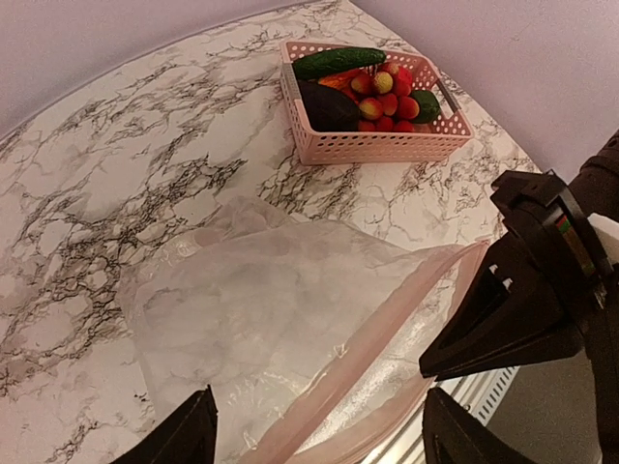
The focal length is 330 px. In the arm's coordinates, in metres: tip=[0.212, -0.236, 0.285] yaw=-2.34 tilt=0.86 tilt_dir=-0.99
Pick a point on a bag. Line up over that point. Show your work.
Bag: at (306, 321)
Spot straight below the gripper: (258, 381)
Error right in the image ~ 0.056 m
Error up in the image ~ 0.072 m
Image right, in the arm's axes = (cos(yaw), sin(yaw)) = (cos(-2.34), sin(-2.34)) = (-0.696, -0.718)
Image up, in the arm's axes = (-sin(yaw), cos(yaw)) = (0.718, -0.696)
Move = error right * image right + error up * image up = 0.056 * (-0.696, -0.718) + 0.072 * (0.718, -0.696) = (0.013, -0.090) m
Target = tip + move = (0.212, -0.236) + (0.013, -0.090) = (0.225, -0.326) m
Length of the move = sqrt(0.013**2 + (-0.090)**2) = 0.091 m
Lined up already (within 0.02 m)? 0.091 >= 0.02, so no
